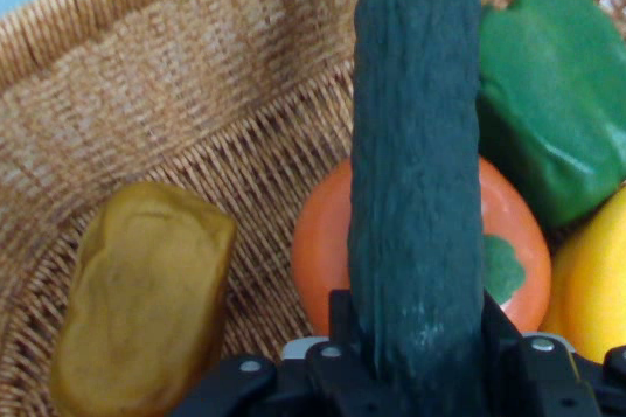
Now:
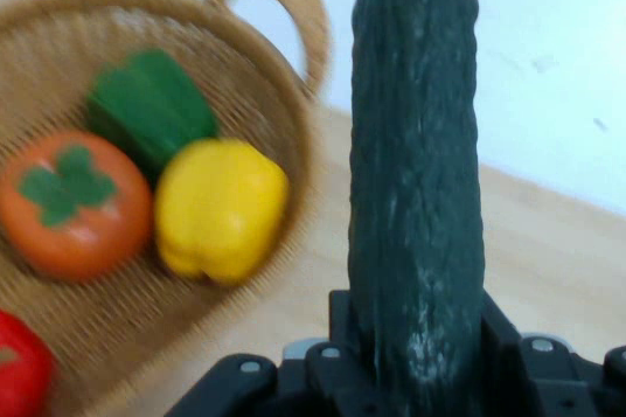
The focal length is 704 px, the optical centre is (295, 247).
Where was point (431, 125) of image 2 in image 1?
moved
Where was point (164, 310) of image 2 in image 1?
out of view
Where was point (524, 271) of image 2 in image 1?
out of view
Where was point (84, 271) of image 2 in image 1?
hidden
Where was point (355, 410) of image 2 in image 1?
on the gripper
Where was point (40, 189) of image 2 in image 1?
hidden
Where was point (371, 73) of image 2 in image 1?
moved
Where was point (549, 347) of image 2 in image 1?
on the gripper
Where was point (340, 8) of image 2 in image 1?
out of view
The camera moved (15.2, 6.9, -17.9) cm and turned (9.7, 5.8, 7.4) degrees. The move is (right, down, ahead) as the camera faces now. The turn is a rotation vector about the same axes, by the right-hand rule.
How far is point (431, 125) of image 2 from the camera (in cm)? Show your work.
Same point in image 1: it moved, so can't triangulate
Estimated depth ≈ 16.3 cm
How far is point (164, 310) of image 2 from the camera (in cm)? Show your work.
Same point in image 1: out of view, so can't triangulate
Estimated depth ≈ 45.1 cm
